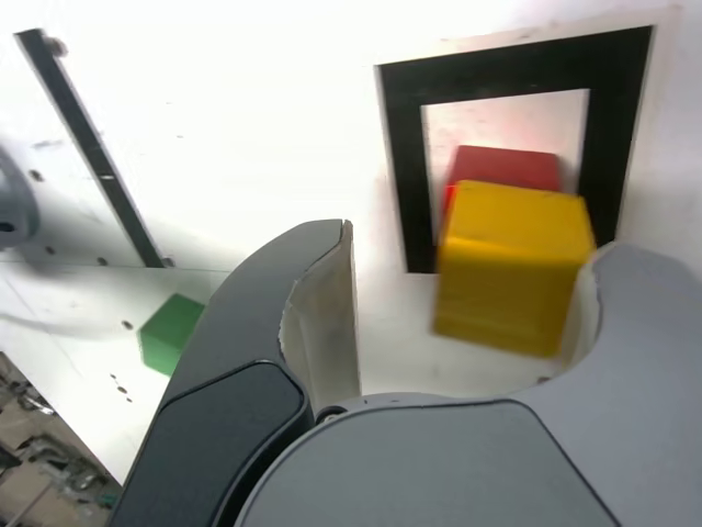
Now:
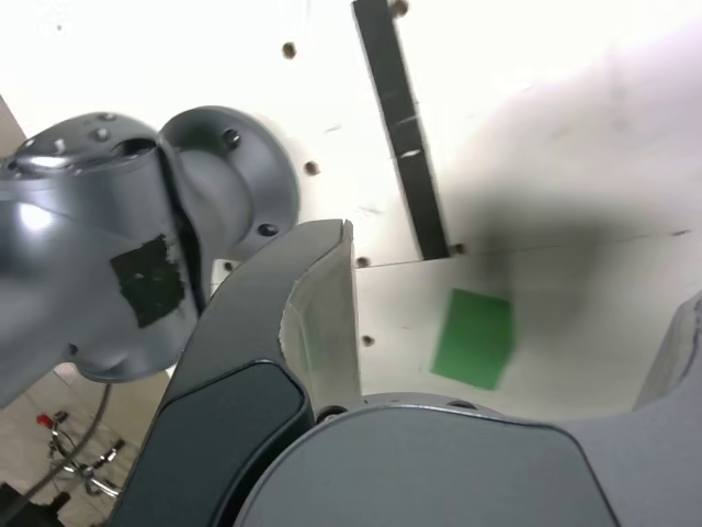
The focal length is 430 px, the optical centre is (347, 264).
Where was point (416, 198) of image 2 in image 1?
[124, 215]
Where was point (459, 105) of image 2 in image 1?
[131, 143]
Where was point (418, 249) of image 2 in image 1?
[139, 258]
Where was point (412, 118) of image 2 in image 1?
[98, 147]
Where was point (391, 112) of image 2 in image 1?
[81, 138]
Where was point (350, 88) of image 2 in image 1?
[41, 111]
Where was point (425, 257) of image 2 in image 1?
[146, 265]
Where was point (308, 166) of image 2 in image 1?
[33, 172]
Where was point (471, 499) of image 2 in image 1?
on the gripper
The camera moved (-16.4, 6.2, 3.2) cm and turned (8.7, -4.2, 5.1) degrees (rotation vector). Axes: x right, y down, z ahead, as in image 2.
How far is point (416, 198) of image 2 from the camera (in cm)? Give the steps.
Same point in image 1: (124, 215)
Lens distortion: small
Without the rotation = (124, 215) rotated by (-8.7, 4.2, -5.1) degrees = (163, 299)
Disparity in x = 163 − 416 = -253 px
Pixels from centre = 163 − 347 = -184 px
Depth = (focal length × move right − pixels from centre × move ahead) ÷ disparity = (430 × (-16.4) − (-184) × 3.2) ÷ (-253) = (-7052 − (-588.8)) ÷ (-253) = -6463.2 ÷ (-253) = 25.5 cm
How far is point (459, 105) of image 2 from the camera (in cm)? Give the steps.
Same point in image 1: (131, 143)
Lens distortion: small
Without the rotation = (131, 143) rotated by (-8.7, 4.2, -5.1) degrees = (168, 231)
Disparity in x = 168 − 459 = -291 px
Pixels from centre = 168 − 347 = -179 px
Depth = (focal length × move right − pixels from centre × move ahead) ÷ disparity = (430 × (-16.4) − (-179) × 3.2) ÷ (-291) = (-7052 − (-572.8)) ÷ (-291) = -6479.2 ÷ (-291) = 22.3 cm
